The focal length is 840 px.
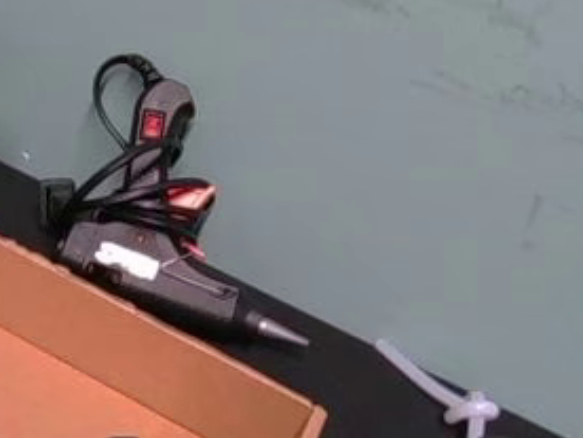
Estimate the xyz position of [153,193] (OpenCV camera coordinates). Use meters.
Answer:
(-0.065, -0.012, 0.389)

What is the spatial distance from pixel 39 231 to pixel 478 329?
0.228m

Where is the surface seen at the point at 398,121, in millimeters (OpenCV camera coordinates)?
(50, -46, 391)

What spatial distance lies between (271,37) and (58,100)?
0.127 metres

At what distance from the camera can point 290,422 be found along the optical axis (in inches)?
12.72

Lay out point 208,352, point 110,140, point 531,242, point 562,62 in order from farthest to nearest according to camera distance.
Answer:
1. point 110,140
2. point 531,242
3. point 562,62
4. point 208,352

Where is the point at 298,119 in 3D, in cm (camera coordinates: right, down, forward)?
(0.3, -4.8, 40.5)

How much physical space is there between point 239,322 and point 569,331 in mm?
160

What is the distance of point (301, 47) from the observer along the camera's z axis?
0.391 m

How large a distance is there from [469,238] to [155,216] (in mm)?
150

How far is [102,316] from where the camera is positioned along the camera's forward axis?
333 millimetres

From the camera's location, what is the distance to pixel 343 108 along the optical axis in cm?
39.6

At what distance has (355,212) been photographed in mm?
415

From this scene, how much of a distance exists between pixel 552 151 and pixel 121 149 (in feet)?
0.714

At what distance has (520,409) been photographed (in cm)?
43.2

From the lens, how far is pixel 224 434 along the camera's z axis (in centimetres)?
33.4

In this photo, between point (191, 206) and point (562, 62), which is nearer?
point (562, 62)

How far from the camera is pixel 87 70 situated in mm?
431

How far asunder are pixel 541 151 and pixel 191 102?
0.166 m

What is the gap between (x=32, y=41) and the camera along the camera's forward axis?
0.434m

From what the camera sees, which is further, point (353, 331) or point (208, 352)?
point (353, 331)

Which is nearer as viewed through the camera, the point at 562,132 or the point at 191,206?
the point at 562,132

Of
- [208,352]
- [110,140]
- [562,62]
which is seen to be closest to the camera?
[208,352]
